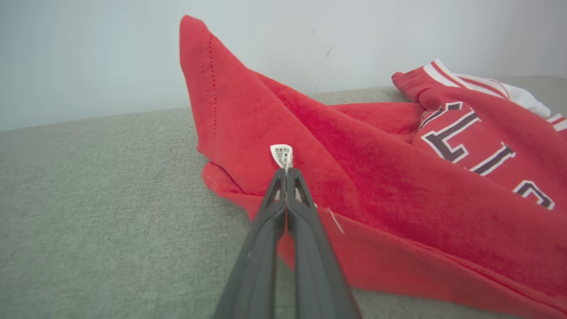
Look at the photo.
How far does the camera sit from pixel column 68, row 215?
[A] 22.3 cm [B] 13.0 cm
B
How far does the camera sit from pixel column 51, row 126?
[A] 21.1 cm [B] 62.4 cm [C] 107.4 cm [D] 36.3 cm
A
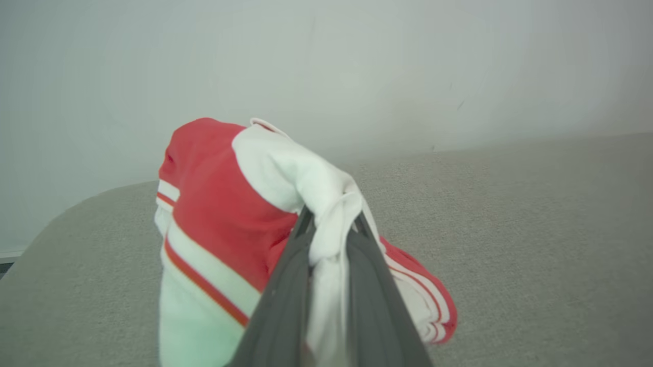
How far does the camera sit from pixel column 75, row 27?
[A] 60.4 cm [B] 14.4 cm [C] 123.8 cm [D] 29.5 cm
D
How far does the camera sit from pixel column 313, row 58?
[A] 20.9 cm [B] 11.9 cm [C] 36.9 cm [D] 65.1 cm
C
